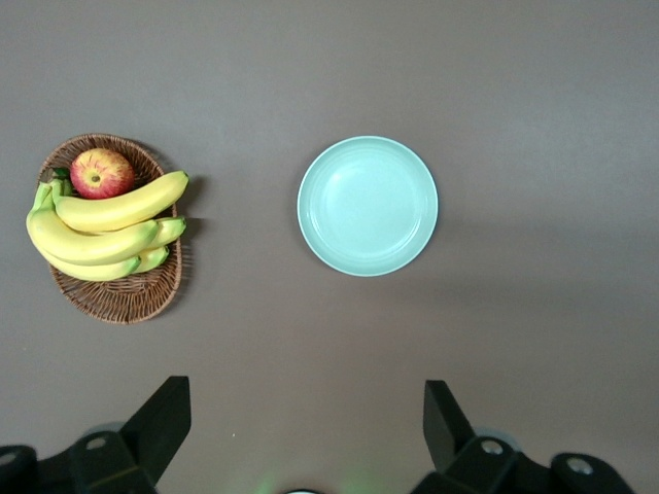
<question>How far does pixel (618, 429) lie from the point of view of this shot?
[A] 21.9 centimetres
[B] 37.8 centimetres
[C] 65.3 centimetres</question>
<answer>[C] 65.3 centimetres</answer>
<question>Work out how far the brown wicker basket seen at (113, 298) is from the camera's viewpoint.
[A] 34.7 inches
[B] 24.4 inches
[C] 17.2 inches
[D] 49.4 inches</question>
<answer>[B] 24.4 inches</answer>
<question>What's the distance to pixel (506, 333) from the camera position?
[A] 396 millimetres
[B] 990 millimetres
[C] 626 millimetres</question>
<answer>[C] 626 millimetres</answer>
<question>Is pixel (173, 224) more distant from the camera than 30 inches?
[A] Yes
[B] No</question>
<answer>[B] No</answer>
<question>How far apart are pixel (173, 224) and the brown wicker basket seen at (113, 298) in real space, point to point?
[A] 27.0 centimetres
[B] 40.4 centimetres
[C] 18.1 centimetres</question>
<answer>[C] 18.1 centimetres</answer>
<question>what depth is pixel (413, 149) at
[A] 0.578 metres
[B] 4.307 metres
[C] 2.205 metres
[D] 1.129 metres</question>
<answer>[A] 0.578 metres</answer>
